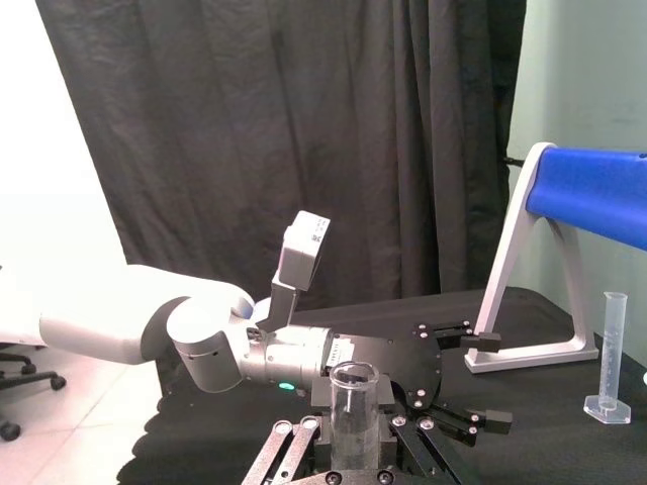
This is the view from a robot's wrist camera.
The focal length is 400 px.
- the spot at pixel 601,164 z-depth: 34 centimetres
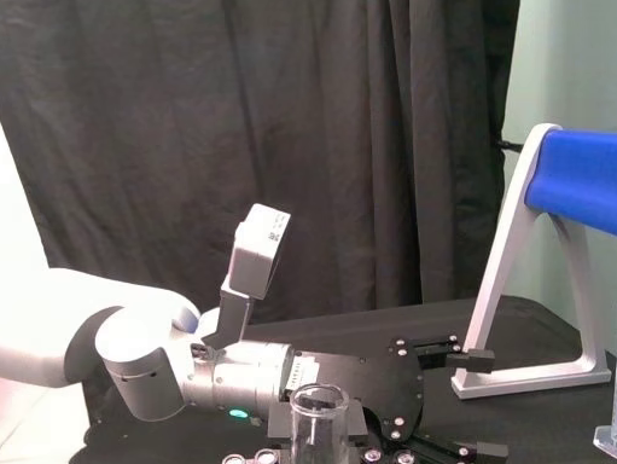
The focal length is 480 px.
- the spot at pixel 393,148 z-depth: 97 centimetres
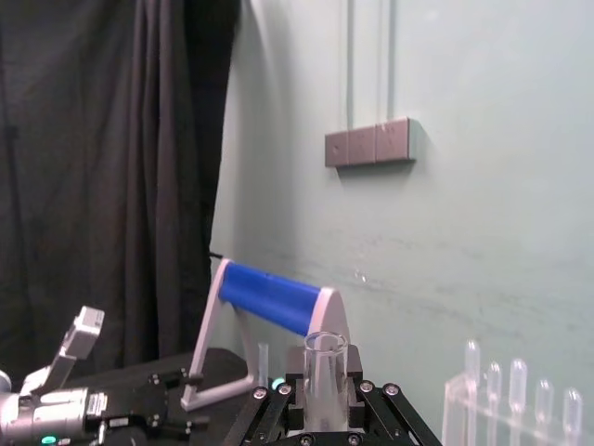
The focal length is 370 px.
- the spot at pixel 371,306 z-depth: 92 centimetres
